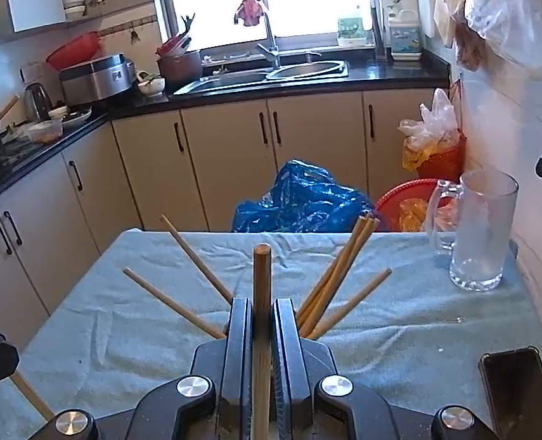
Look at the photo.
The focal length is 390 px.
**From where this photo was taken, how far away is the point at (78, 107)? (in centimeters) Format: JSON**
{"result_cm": 161.9}

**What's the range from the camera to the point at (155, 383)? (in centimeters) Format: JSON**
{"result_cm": 42.2}

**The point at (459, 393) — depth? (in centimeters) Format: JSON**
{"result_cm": 35.6}

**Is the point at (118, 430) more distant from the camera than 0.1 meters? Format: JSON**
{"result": false}

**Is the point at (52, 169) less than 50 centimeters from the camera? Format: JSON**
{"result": false}

